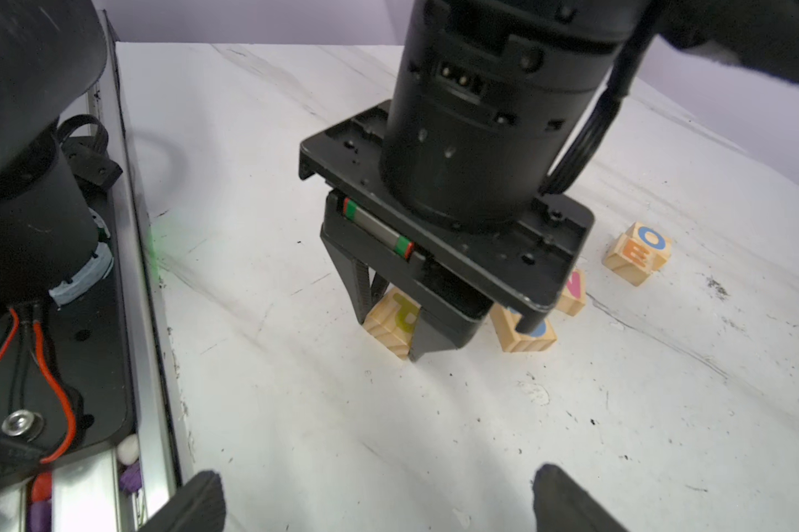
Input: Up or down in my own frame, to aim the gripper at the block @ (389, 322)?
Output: Down
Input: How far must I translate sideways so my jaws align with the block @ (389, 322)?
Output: Right by 0.7 cm
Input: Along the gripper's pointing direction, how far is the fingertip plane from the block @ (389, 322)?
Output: 10.9 cm
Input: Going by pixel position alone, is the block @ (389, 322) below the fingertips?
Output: No
